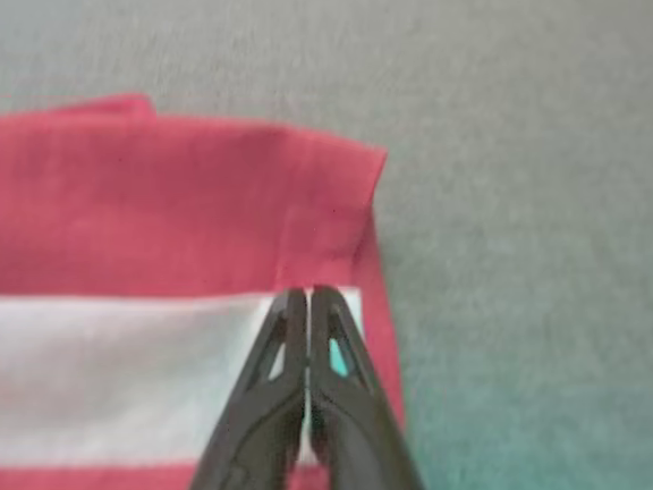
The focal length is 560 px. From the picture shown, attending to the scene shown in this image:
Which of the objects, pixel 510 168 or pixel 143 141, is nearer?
pixel 143 141

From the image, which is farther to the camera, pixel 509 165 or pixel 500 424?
pixel 509 165

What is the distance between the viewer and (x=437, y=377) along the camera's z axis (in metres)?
0.122

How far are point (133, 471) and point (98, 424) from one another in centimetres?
1.3

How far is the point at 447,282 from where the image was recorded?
137mm

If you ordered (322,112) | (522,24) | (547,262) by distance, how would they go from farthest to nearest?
1. (522,24)
2. (322,112)
3. (547,262)

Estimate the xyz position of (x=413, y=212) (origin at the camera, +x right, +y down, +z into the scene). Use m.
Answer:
(0.023, -0.009, 0.153)

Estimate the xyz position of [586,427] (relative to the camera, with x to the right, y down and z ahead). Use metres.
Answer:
(0.053, 0.037, 0.114)

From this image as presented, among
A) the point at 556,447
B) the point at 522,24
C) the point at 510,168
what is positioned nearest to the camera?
the point at 556,447

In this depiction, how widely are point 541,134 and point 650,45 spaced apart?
7.2cm

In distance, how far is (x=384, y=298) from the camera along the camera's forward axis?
12.9cm

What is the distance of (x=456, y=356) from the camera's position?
0.125 m

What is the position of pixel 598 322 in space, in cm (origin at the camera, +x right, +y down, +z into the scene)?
(6.2, 1.8, 12.9)

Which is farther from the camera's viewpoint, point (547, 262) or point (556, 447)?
point (547, 262)

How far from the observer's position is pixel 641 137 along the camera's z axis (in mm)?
170

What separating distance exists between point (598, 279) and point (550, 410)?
38mm

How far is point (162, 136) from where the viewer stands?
0.132 metres

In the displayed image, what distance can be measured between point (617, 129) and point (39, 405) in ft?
0.567

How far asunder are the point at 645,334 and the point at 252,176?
96 millimetres

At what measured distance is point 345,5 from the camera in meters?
0.238

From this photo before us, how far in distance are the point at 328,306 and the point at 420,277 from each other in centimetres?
4.6

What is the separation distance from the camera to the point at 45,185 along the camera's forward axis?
5.26 inches

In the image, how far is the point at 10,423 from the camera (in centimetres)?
11.0
